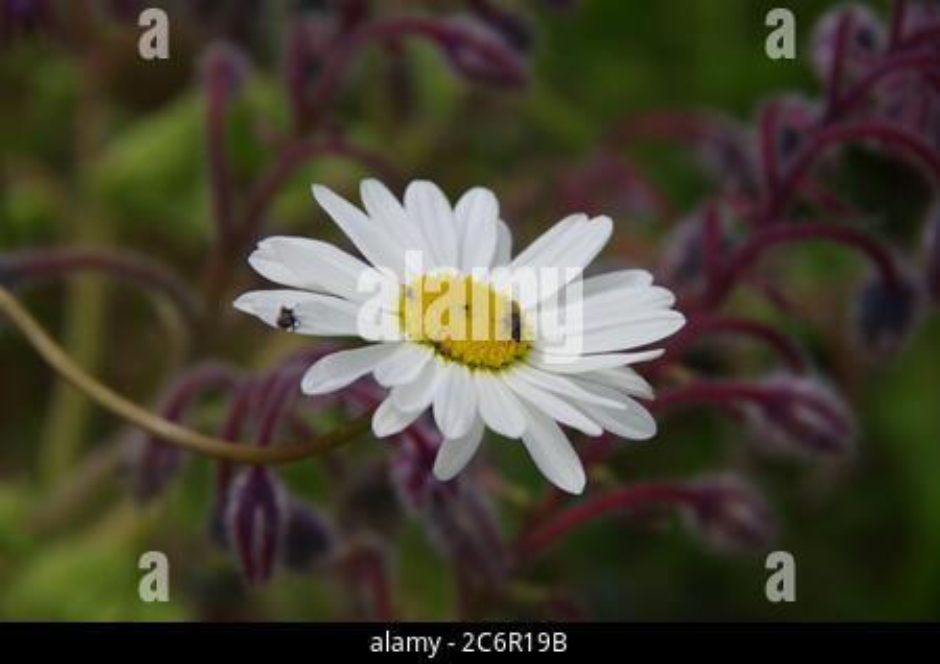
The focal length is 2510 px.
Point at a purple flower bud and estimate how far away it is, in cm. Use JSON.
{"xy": [452, 514], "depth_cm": 31.3}
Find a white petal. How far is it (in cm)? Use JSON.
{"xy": [631, 333], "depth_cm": 27.1}
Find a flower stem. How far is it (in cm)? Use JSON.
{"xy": [596, 512], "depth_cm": 32.5}
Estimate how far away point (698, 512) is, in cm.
33.2
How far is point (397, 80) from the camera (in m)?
0.428
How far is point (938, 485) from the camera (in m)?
0.423
